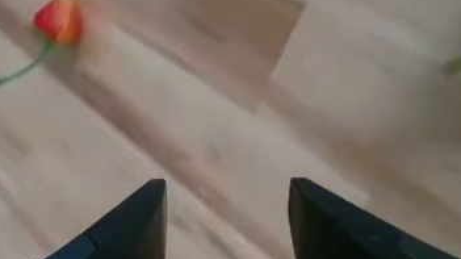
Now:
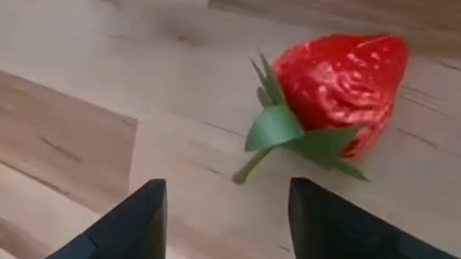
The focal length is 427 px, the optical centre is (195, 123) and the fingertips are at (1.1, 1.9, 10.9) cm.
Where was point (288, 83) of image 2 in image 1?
out of view
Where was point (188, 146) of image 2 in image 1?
[362, 37]
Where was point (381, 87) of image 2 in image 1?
out of view
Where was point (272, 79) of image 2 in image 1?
out of view
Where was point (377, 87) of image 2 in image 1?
out of view
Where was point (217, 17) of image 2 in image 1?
out of view
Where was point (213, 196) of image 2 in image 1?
[378, 97]
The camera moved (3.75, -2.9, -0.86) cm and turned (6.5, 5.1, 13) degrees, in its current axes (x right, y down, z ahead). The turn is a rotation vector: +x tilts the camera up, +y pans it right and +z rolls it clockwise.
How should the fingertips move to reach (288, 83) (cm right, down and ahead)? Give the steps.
Match in image 1: out of view, so can't triangulate
Depth ≈ 10.1 cm
Right of the camera = (x − centre x) × depth ÷ focal length = (288 − 195) × 10.1 ÷ 427 = 2.2 cm
Down from the camera = (y − centre y) × depth ÷ focal length = (83 − 123) × 10.1 ÷ 427 = -0.9 cm
Offset = (right, down, depth) − fingertips = (2.2, -0.9, 10.1) − (1.1, 1.9, 10.9) = (1.1, -2.8, -0.8) cm
Is that point where the fingertips would close? no
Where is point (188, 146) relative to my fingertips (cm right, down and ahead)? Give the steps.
Match in image 1: (362, 37)
Lens distortion: small
Without the rotation = (362, 37) rotated by (-6.5, -5.1, -13) degrees = (300, 58)
Parallax in x = 300 − 188 = 112 px
Pixels from centre = 300 − 195 = 105 px
Depth = (focal length × move right − pixels from centre × move ahead) ÷ parallax = (427 × 3.75 − 105 × (-0.86)) ÷ 112 = (1601.25 − (-90.3)) ÷ 112 = 1691.55 ÷ 112 = 15.1 cm
Right of the camera = (x − centre x) × depth ÷ focal length = (188 − 195) × 15.1 ÷ 427 = -0.2 cm
Down from the camera = (y − centre y) × depth ÷ focal length = (146 − 123) × 15.1 ÷ 427 = 0.8 cm
Offset = (right, down, depth) − fingertips = (-0.2, 0.8, 15.1) − (1.1, 1.9, 10.9) = (-1.3, -1.1, 4.2) cm
Is that point where the fingertips would close? no
